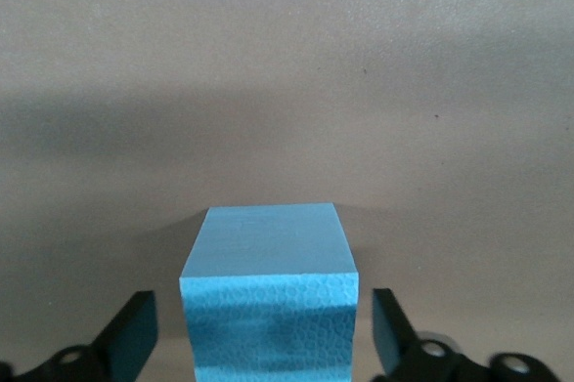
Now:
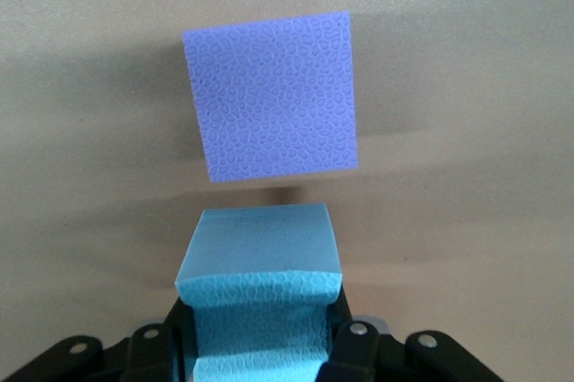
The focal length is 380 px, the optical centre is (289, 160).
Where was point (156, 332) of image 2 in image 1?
on the gripper
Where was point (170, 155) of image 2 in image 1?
out of view
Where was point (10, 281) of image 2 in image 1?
[456, 225]
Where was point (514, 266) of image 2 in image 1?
out of view
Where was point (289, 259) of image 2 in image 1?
moved
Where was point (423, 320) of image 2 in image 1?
out of view
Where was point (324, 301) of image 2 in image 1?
moved
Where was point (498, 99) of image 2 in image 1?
out of view
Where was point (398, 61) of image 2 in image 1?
out of view
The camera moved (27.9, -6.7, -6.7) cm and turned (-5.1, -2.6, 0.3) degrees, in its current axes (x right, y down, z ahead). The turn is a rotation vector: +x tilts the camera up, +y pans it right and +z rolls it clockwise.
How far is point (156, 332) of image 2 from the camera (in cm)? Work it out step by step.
Same point in image 1: it moves with the camera, so can't triangulate
Estimated depth ≈ 11.5 cm
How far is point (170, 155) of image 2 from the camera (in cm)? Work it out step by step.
Same point in image 1: out of view, so can't triangulate
Estimated depth ≈ 21.8 cm
